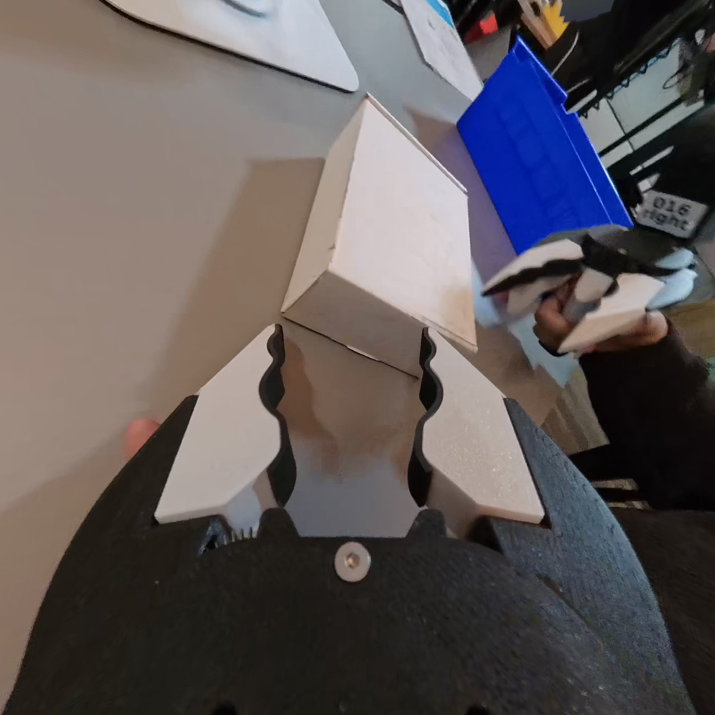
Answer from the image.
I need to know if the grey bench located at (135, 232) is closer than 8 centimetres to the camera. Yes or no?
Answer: No
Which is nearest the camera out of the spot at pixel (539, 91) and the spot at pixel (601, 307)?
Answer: The spot at pixel (601, 307)
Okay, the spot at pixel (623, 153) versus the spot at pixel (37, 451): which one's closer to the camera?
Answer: The spot at pixel (37, 451)
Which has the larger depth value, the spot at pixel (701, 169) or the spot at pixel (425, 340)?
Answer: The spot at pixel (701, 169)
